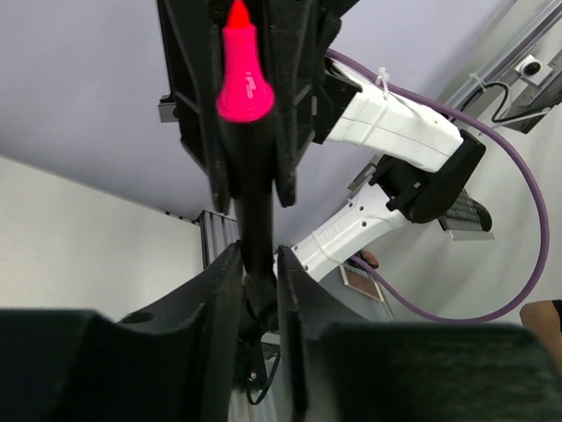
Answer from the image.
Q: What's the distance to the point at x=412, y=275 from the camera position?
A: I'd estimate 125.8 cm.
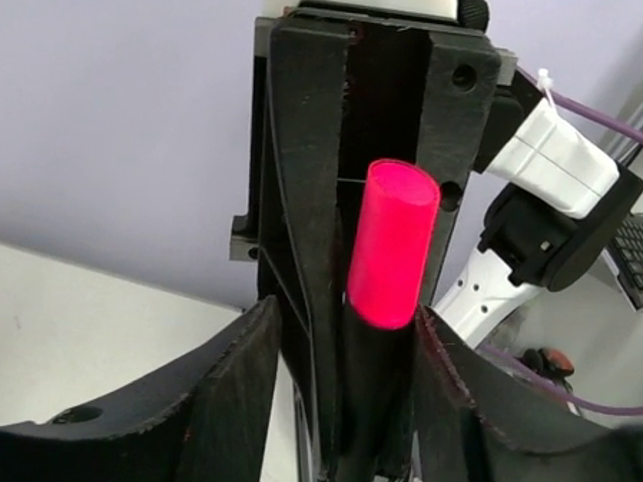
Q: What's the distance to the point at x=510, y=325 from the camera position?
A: I'd estimate 95.8 cm.
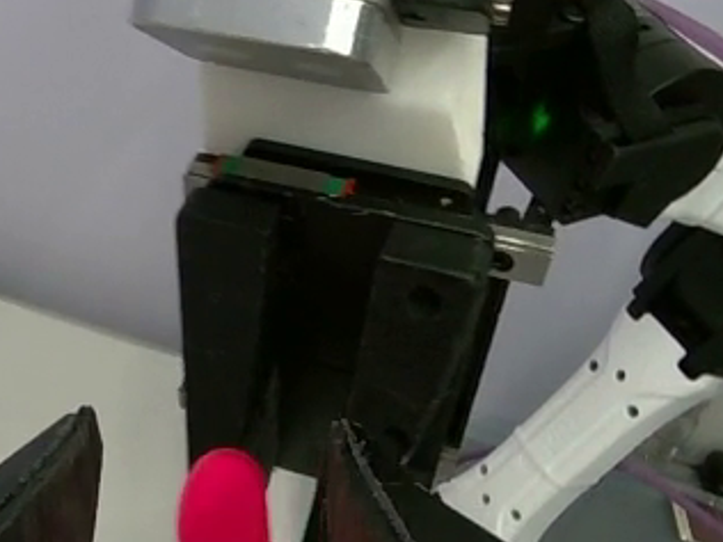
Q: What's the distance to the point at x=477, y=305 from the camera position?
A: I'd estimate 17.8 cm.
